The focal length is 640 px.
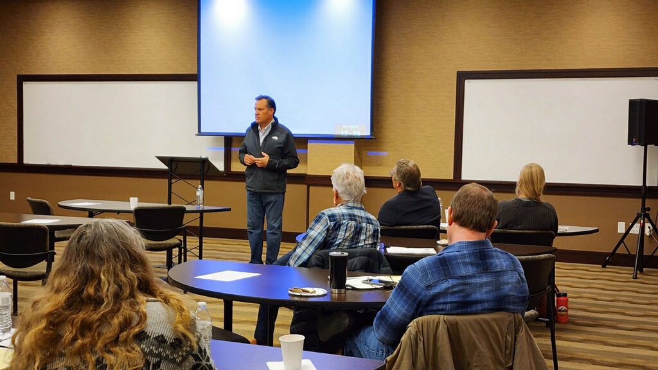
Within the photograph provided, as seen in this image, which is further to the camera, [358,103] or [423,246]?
[358,103]

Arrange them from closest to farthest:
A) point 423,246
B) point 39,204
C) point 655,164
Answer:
point 423,246
point 39,204
point 655,164

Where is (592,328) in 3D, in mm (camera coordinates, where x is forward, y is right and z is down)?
(4871, 2015, 1099)

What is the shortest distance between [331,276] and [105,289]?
1.37 meters

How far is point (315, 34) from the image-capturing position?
27.2 ft

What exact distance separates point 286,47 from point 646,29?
4381mm

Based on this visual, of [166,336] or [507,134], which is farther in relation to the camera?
[507,134]

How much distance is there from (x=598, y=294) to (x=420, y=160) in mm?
2916

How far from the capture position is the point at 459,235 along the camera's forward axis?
233 centimetres

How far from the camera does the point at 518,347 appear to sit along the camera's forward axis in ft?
7.10

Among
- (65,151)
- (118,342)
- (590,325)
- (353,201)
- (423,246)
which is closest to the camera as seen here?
(118,342)

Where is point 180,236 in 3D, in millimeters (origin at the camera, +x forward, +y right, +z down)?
(9422, -2203, 756)

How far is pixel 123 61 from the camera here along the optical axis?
30.9 feet

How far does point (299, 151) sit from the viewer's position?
28.5ft

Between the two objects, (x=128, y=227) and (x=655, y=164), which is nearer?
(x=128, y=227)

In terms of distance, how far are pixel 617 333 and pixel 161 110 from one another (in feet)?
22.3

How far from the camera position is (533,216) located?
4605mm

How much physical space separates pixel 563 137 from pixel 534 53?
3.52 ft

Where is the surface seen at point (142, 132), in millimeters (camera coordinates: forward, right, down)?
(9359, -2736, -780)

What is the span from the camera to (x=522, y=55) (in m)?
7.78

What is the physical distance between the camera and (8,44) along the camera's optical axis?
992 centimetres

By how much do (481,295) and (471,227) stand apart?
26cm

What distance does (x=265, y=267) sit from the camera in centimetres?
327
